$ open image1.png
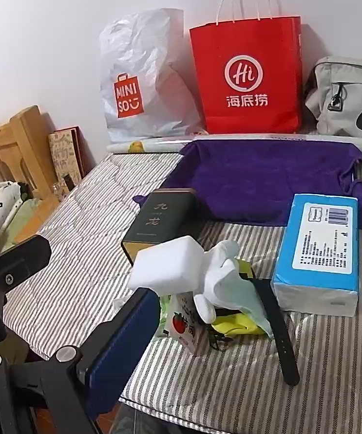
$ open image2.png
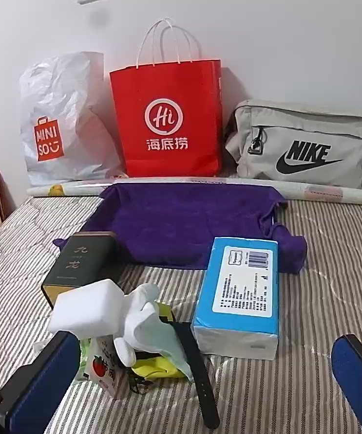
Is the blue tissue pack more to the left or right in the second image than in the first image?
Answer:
left
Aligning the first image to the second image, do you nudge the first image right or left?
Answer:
left
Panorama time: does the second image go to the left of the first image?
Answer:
no
